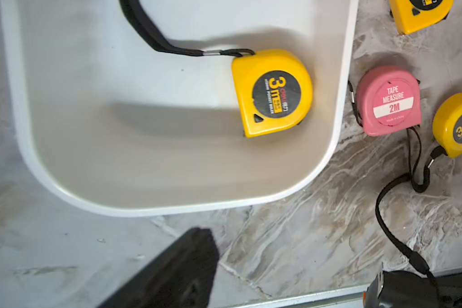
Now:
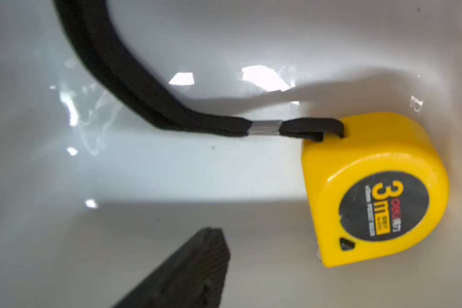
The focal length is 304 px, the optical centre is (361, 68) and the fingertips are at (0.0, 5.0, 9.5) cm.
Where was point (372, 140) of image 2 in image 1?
[268, 55]
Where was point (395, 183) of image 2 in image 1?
[281, 78]
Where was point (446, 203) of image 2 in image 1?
[312, 95]
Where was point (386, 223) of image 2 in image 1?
[279, 105]
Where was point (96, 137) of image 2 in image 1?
[118, 58]
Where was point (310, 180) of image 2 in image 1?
[236, 78]
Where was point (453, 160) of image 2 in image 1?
[316, 74]
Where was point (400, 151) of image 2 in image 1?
[282, 59]
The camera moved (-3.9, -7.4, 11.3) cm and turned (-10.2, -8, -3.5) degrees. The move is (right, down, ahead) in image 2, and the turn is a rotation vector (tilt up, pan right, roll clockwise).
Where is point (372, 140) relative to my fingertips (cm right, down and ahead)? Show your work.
Same point in image 1: (268, 55)
Lens distortion: small
Corrected for the turn = (268, 55) rotated by (10.2, 8, 3.5) degrees = (314, -3)
Shift in y = -3 − 140 = -143 px
Pixels from centre = -3 − 68 = -71 px
Depth = (focal length × move down − pixels from centre × move ahead) / shift = (304 × (-7.4) − (-71) × 11.3) / (-143) = (-2249.6 − (-802.3)) / (-143) = -1447.3 / (-143) = 10.1 cm
Right of the camera = (x − centre x) × depth / focal length = (372 − 361) × 10.1 / 304 = 0.4 cm
Down from the camera = (y − centre y) × depth / focal length = (140 − 68) × 10.1 / 304 = 2.4 cm
Offset = (right, down, depth) − fingertips = (0.4, 2.4, 10.1) − (0.0, 5.0, 9.5) = (0.4, -2.6, 0.6) cm
If I closed now, would that point be between the fingertips? no
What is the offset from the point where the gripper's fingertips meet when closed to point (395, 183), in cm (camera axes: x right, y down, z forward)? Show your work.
Same point in image 1: (281, 78)
Lens distortion: small
Corrected for the turn = (281, 78) rotated by (10.2, 8, 3.5) degrees = (326, 20)
Shift in y = 20 − 183 = -163 px
Pixels from centre = 20 − 68 = -48 px
Depth = (focal length × move down − pixels from centre × move ahead) / shift = (304 × (-7.4) − (-48) × 11.3) / (-163) = (-2249.6 − (-542.4)) / (-163) = -1707.2 / (-163) = 10.5 cm
Right of the camera ≈ 1.2 cm
Down from the camera ≈ 3.7 cm
Offset = (right, down, depth) − fingertips = (1.2, 3.7, 10.5) − (0.0, 5.0, 9.5) = (1.2, -1.3, 1.0) cm
If I closed now, would that point be between the fingertips? maybe
